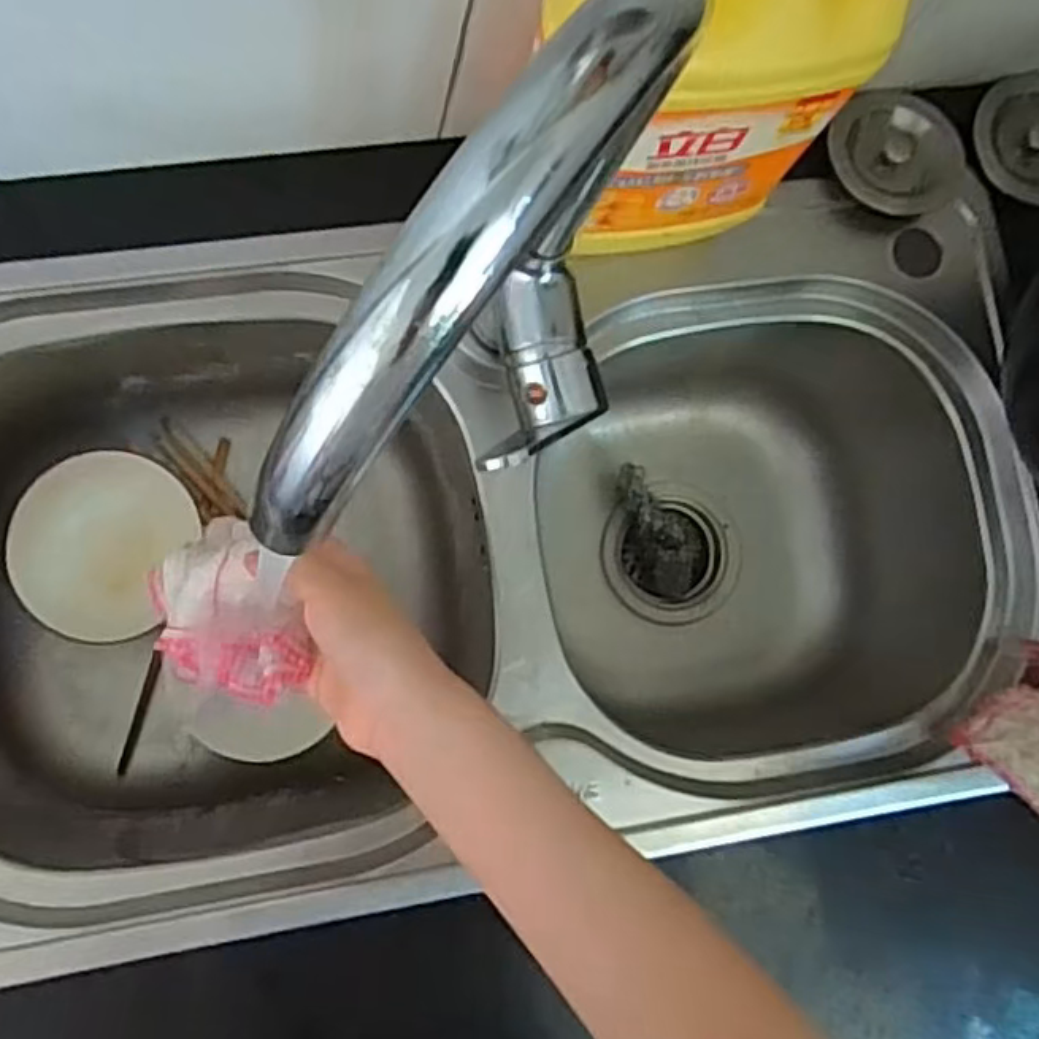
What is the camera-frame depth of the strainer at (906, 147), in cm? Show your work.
Edges: (826, 154), (964, 154)
Physical span parallel to the image plane ≈ 8.3 cm
Span in the image = 964 − 826 = 138 px
Focal length ≈ 960 px
Distance = focal length × physical span / span in the image = 960 × 8.3 / 138 = 57.7 cm
